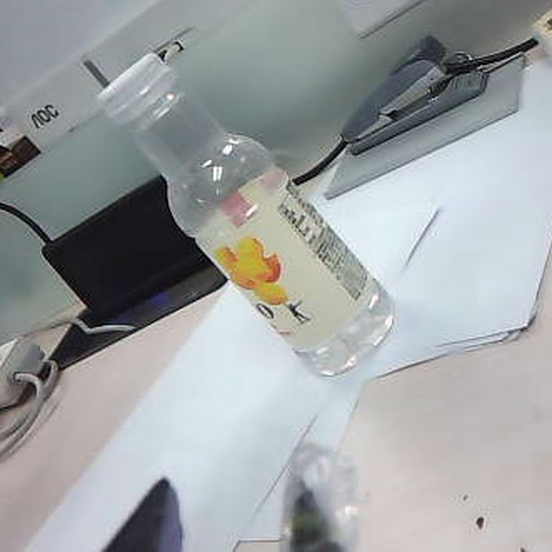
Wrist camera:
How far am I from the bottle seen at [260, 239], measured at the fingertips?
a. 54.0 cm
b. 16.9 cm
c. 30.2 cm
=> c.
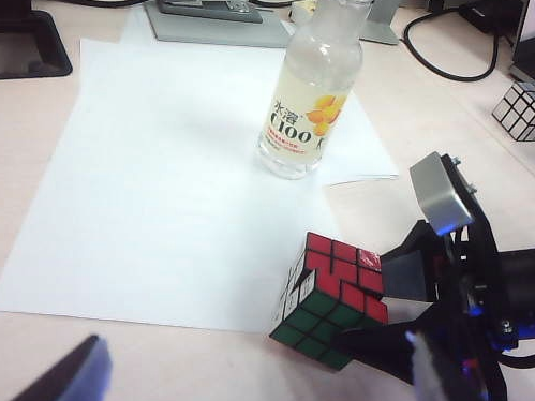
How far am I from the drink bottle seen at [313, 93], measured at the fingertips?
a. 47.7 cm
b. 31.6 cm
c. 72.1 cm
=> b.
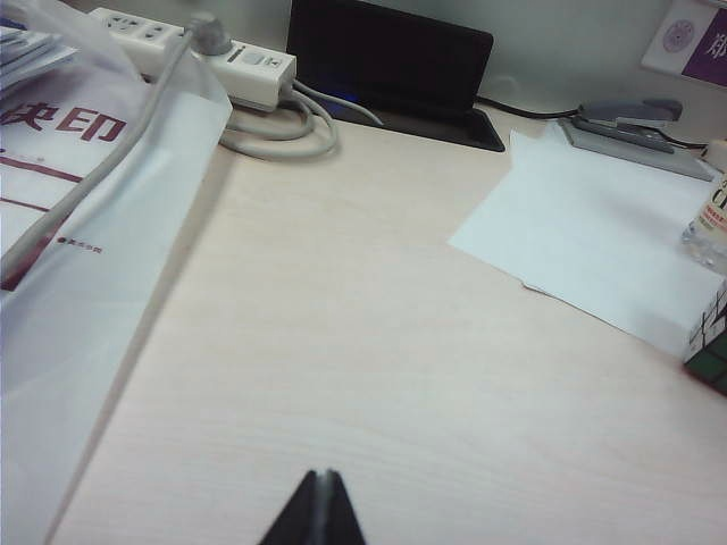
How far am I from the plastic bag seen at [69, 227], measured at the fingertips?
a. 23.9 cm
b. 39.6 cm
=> a.
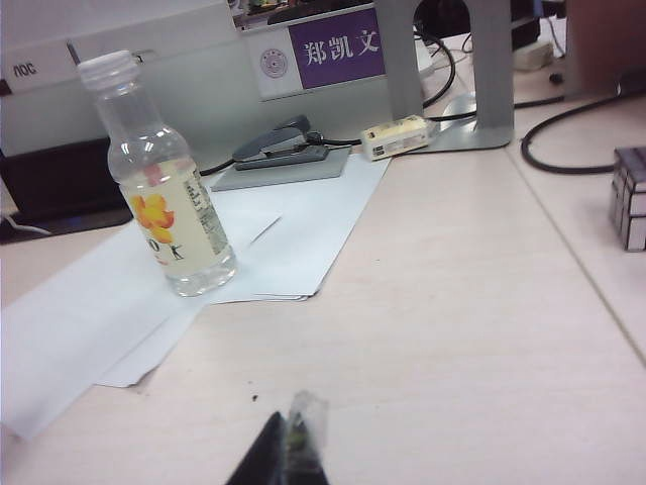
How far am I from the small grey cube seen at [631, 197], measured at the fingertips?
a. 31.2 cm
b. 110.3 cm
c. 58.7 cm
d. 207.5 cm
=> a.
